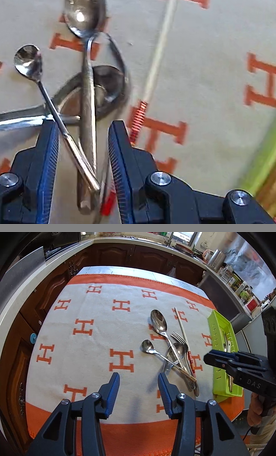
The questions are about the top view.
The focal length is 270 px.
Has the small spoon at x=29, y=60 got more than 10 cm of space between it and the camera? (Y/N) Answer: Y
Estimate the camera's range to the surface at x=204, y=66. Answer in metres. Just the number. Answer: 0.219
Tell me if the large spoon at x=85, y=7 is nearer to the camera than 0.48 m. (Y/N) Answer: Y
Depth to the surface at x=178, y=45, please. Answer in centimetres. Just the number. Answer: 22.5
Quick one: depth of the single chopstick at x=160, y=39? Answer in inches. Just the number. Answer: 8.9
